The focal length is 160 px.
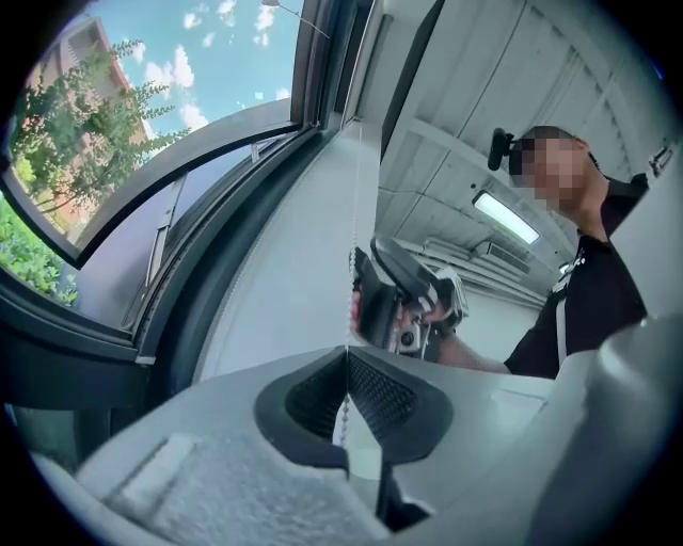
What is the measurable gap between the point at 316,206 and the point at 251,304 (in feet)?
0.820

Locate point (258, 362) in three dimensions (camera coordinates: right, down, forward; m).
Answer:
(-0.112, 0.126, 0.191)

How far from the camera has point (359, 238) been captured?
32.4 cm

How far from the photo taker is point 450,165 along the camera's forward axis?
1.196 metres

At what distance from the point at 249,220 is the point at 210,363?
24.1 cm

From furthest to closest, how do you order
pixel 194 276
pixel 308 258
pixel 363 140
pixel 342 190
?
pixel 363 140 → pixel 342 190 → pixel 308 258 → pixel 194 276

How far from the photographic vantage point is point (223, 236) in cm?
23.1

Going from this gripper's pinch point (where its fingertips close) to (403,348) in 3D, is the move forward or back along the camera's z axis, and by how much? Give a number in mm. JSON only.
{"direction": "forward", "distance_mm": 48}

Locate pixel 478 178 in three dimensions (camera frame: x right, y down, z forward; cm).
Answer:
(137.0, -92.1, 118.6)

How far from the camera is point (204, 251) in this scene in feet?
0.651

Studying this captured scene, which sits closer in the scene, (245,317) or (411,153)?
(245,317)

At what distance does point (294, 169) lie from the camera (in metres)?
0.366

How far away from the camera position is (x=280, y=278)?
0.255m

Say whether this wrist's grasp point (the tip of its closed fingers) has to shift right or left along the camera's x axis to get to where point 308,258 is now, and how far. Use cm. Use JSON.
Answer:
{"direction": "left", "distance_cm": 6.5}

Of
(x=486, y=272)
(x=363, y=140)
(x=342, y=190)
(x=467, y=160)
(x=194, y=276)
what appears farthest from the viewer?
(x=486, y=272)

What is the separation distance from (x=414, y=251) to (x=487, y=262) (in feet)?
3.887

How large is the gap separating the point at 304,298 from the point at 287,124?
0.557 metres

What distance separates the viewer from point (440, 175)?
4.297 ft

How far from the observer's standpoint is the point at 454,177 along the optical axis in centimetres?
127.9

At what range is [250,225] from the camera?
0.261 m

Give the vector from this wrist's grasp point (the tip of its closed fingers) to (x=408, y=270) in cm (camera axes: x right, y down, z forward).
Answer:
(6.2, -5.4, 5.1)

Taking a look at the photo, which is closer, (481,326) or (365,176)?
(365,176)

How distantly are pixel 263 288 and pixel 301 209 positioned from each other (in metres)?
0.196

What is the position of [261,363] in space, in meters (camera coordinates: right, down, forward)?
(-0.108, 0.127, 0.191)

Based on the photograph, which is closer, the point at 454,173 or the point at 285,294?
the point at 285,294

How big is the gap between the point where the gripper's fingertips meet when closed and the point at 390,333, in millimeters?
87

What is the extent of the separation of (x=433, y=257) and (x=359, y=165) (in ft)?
5.923
